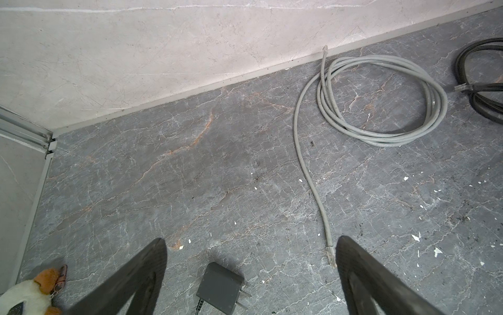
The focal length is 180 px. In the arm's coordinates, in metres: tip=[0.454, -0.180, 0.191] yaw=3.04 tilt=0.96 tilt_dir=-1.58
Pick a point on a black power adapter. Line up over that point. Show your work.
Black power adapter: pixel (222, 283)
Spot straight below the gripper: (265, 251)
Error right in the image ≈ -0.052 m
Error up in the image ≈ -0.033 m
Image right, in the arm's axes = (cos(yaw), sin(yaw)) = (cos(3.04), sin(3.04)) = (-0.995, 0.101)
Image up, in the arm's axes = (-sin(yaw), cos(yaw)) = (-0.101, -0.995)
Move = error right * image right + error up * image up = -0.052 * (-0.995, 0.101) + (-0.033) * (-0.101, -0.995) = (0.055, 0.028) m
New position = tip + move = (0.454, -0.180) + (0.055, 0.028) = (0.509, -0.152) m
Distance to move = sqrt(0.055^2 + 0.028^2) = 0.062 m
Lined up before moving (within 0.02 m)? 0.062 >= 0.02, so no
